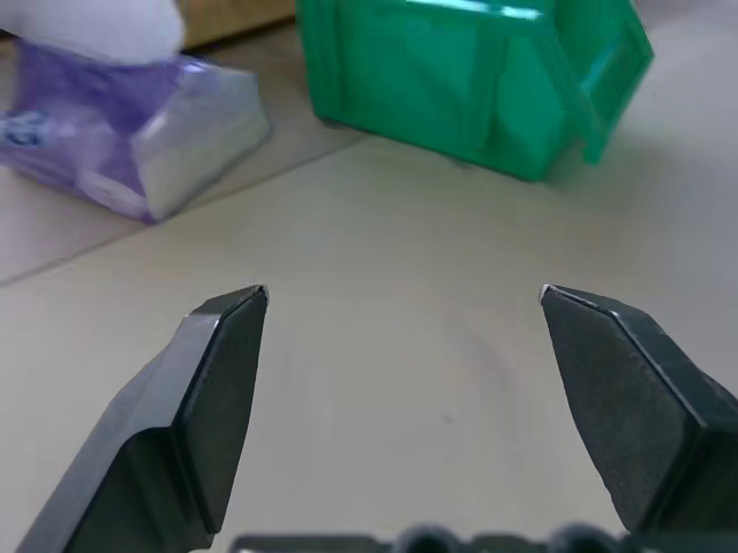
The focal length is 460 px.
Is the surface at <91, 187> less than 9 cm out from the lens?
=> No.
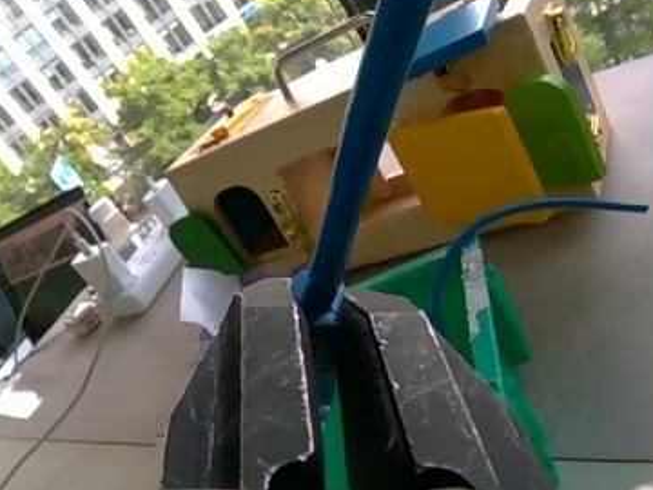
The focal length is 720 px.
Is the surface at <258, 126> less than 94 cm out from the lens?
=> Yes.
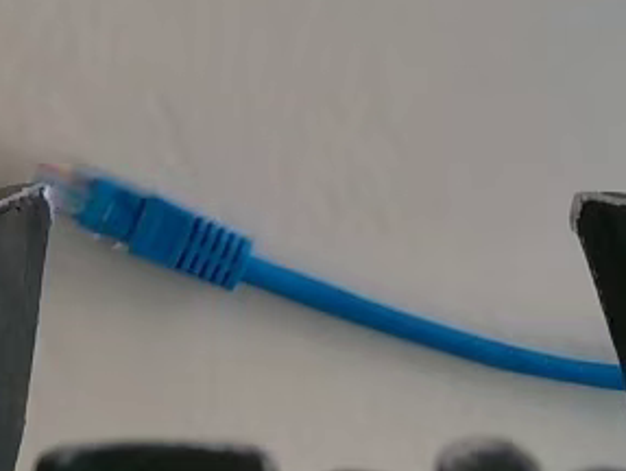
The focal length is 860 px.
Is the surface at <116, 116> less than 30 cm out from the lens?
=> Yes.
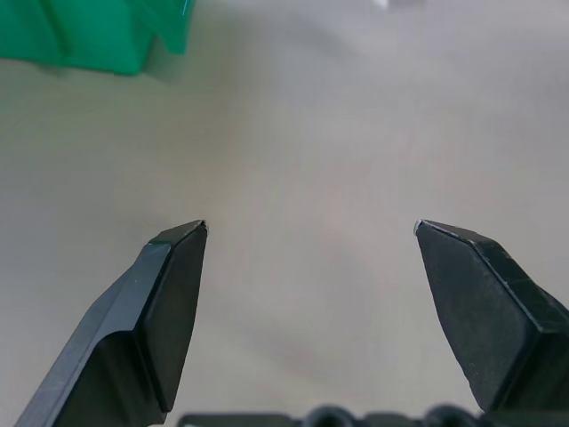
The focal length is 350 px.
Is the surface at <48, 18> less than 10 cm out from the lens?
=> No.
